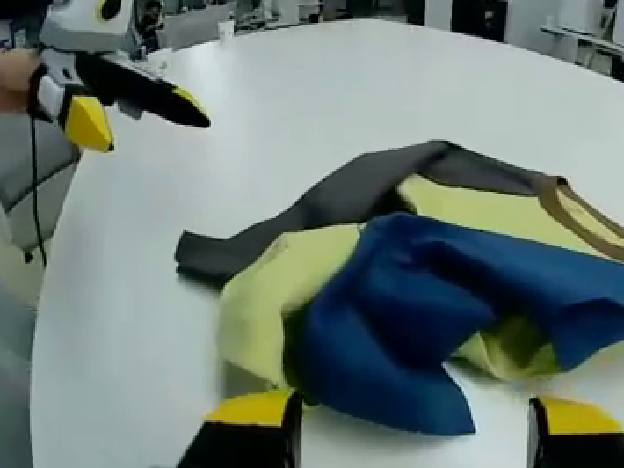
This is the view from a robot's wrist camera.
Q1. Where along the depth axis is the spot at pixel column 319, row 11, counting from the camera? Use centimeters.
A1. The camera is 534.8 centimeters from the spot at pixel column 319, row 11.

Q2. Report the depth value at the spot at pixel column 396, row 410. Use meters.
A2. 0.142 meters from the camera.

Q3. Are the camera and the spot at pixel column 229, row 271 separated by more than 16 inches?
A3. No

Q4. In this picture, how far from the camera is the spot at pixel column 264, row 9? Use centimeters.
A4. I'd say 525.5 centimeters.

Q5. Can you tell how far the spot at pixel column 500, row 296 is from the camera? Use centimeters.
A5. The camera is 16.0 centimeters from the spot at pixel column 500, row 296.

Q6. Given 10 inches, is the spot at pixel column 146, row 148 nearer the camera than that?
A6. No

